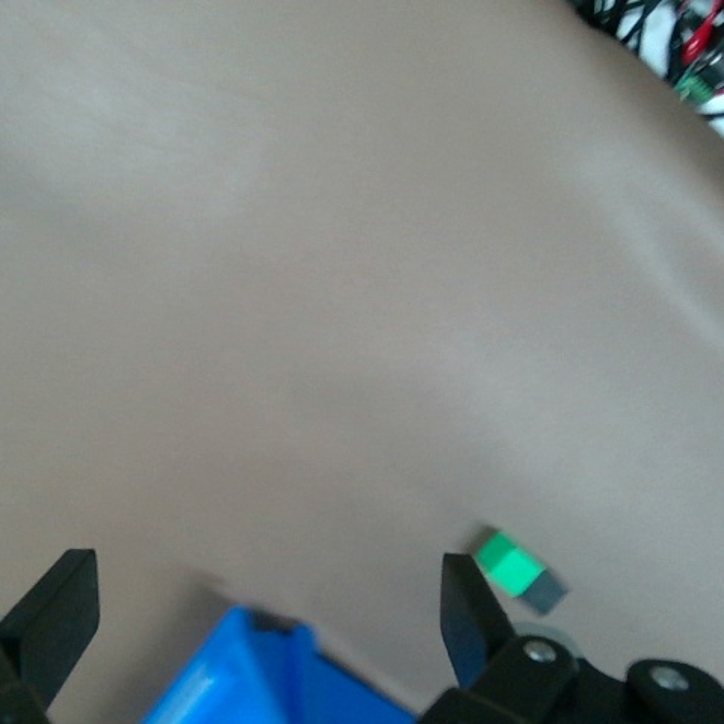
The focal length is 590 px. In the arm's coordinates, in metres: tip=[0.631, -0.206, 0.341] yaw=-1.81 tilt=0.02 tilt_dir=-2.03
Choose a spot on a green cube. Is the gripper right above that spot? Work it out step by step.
Green cube: at (510, 567)
Going straight down, the gripper lands at: (287, 403)
Offset right in the picture ≈ 0.194 m
Offset up in the picture ≈ -0.151 m
Picture right, in the arm's axes = (cos(yaw), sin(yaw)) = (cos(-1.81), sin(-1.81)) = (-0.237, -0.972)
Picture up, in the arm's axes = (-sin(yaw), cos(yaw)) = (0.972, -0.237)
Move = offset right * picture right + offset up * picture up = 0.194 * (-0.237, -0.972) + (-0.151) * (0.972, -0.237) = (-0.193, -0.153) m
Target = tip + move = (0.631, -0.206) + (-0.193, -0.153) = (0.438, -0.359) m
Distance to move = sqrt((-0.193)^2 + (-0.153)^2) = 0.246 m
Lined up (within 0.02 m)? 0.246 >= 0.02, so no
